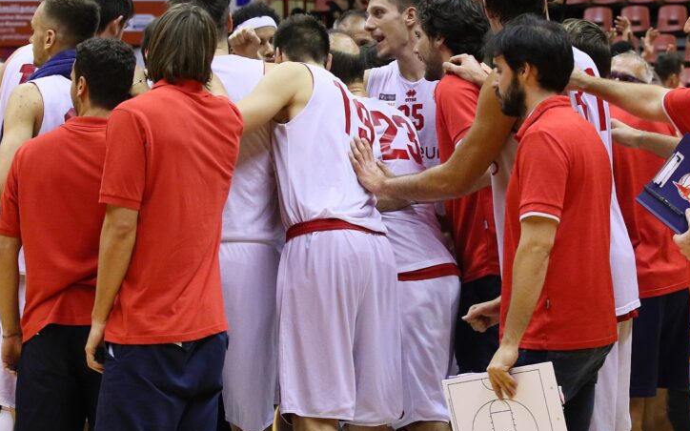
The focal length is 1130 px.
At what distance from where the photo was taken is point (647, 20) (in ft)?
55.9

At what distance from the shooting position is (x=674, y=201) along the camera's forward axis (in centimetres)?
326

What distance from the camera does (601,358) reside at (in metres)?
3.47

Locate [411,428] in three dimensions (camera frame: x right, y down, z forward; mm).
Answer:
(255, 819, 4346)

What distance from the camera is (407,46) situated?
188 inches

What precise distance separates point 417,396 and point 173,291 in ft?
3.98

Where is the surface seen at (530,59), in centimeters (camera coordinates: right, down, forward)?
(57, -48, 343)

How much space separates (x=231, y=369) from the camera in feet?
13.2

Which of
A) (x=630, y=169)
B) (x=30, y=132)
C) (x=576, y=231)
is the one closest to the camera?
(x=576, y=231)

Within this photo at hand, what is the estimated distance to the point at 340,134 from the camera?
4.07 meters

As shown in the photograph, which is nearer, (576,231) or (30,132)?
(576,231)

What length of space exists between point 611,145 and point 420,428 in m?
1.29

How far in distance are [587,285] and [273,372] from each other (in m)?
1.27

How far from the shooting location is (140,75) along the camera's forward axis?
15.5 feet

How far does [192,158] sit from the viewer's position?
3473 mm

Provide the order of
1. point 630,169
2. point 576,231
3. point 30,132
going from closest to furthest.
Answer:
1. point 576,231
2. point 30,132
3. point 630,169

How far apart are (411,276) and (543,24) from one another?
1.22 meters

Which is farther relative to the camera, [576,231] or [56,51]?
[56,51]

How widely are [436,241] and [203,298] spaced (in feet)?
3.82

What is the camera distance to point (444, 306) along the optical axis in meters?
4.28

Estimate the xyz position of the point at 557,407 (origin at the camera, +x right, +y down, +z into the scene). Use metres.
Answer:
(0.62, 0.56, 3.28)

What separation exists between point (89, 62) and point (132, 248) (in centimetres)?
67

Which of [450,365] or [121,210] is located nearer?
[121,210]
